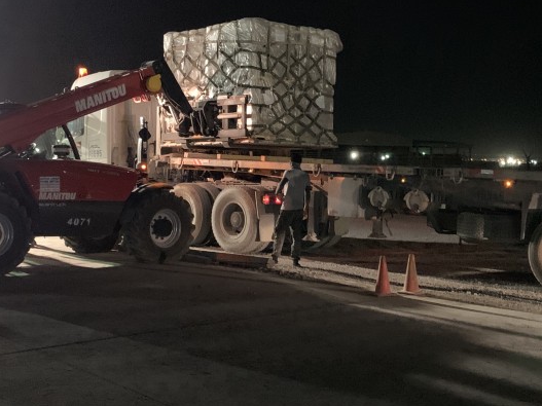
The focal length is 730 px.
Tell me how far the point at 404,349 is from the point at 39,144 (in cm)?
704

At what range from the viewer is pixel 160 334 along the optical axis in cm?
661

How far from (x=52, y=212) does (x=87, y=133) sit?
12.8ft

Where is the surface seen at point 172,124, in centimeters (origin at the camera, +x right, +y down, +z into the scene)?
(-189, -150, 1393)

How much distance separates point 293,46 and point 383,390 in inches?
348

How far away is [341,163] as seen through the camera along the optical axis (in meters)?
13.1

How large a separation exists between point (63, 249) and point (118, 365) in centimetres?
785

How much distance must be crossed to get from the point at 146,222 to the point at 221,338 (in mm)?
4577

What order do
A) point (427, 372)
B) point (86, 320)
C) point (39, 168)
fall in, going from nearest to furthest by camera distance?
point (427, 372), point (86, 320), point (39, 168)

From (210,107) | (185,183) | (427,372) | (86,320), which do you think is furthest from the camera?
(185,183)

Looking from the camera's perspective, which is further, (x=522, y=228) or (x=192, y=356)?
(x=522, y=228)

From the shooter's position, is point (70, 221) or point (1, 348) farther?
point (70, 221)

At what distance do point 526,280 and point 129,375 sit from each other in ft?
25.1

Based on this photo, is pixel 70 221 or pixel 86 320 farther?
pixel 70 221

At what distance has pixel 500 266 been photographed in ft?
41.0

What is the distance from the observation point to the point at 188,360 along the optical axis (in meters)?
5.79

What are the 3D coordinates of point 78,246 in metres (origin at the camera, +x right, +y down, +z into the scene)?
(-3.20, 0.72, 12.11)

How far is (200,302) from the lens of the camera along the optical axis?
8.12 m

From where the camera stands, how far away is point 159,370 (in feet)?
18.0

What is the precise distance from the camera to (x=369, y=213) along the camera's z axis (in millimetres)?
12661

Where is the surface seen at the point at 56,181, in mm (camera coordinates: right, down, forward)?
(-2904, -292, 9821)

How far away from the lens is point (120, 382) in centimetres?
514

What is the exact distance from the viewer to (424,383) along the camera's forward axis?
534cm
